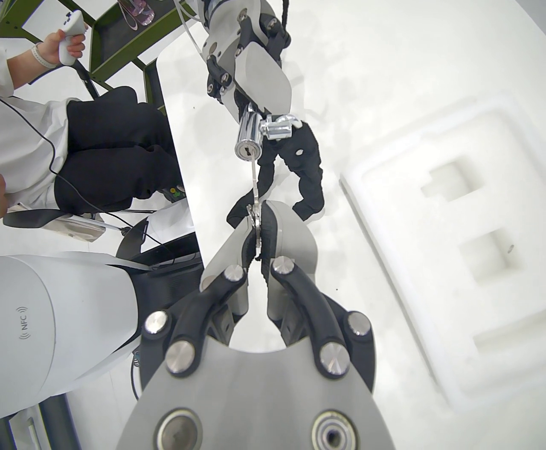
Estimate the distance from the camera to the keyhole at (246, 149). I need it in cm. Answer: The distance from the camera to the keyhole at (246, 149) comes out to 15.0 cm.
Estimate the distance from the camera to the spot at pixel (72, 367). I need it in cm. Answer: The distance from the camera to the spot at pixel (72, 367) comes out to 26.9 cm.
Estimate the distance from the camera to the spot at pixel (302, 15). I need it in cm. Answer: The distance from the camera to the spot at pixel (302, 15) comes out to 33.6 cm.
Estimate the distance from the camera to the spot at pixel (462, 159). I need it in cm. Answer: The distance from the camera to the spot at pixel (462, 159) comes out to 21.3 cm.
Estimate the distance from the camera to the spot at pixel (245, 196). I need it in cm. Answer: The distance from the camera to the spot at pixel (245, 196) comes out to 33.9 cm.
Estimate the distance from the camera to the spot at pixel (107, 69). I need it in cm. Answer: The distance from the camera to the spot at pixel (107, 69) comes out to 81.7 cm.
